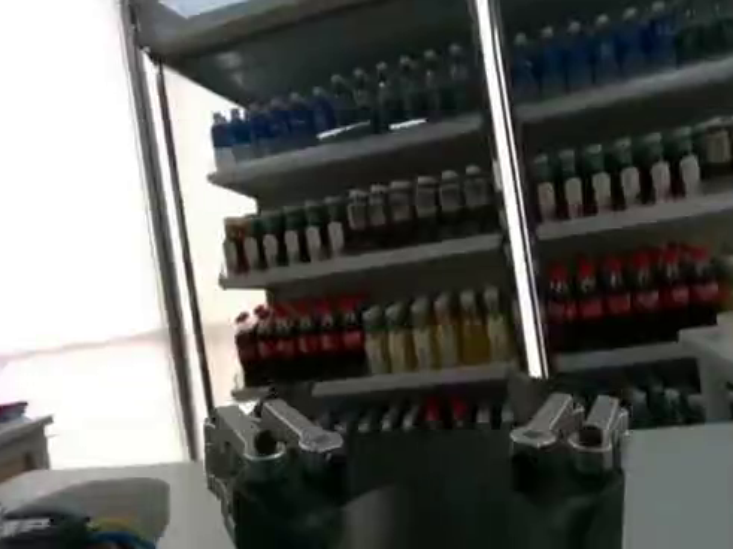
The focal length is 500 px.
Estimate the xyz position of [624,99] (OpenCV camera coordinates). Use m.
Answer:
(0.682, -0.463, 1.264)

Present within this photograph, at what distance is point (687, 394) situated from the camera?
48.28 inches

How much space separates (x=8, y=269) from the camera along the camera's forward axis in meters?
2.704

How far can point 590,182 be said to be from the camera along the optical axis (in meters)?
1.319

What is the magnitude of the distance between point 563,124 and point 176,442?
2.198 metres

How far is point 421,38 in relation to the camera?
1.556 metres

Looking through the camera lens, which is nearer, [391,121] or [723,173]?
[723,173]

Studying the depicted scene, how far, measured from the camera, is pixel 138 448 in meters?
2.510

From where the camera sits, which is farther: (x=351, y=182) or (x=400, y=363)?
(x=351, y=182)

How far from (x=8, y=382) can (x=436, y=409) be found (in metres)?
2.514

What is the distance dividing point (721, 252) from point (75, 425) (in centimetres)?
294.2

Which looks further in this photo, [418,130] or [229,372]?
[229,372]

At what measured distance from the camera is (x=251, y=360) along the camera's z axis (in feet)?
5.227

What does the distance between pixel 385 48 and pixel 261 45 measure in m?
0.391

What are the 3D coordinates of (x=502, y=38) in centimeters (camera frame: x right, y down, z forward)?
(34.1, -59.1, 122.2)

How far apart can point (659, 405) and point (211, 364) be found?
1847mm

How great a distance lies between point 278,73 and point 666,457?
160.7 centimetres

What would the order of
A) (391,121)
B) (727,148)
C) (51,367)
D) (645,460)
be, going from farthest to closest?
(51,367), (391,121), (727,148), (645,460)

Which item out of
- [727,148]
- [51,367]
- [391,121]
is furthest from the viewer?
[51,367]

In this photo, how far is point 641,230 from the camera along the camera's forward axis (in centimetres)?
151.5

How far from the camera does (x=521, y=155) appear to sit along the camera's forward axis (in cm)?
120.7

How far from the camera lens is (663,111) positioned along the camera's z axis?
4.608ft

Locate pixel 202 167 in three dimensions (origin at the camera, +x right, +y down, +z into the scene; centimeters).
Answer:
(-74.2, -48.4, 230.7)
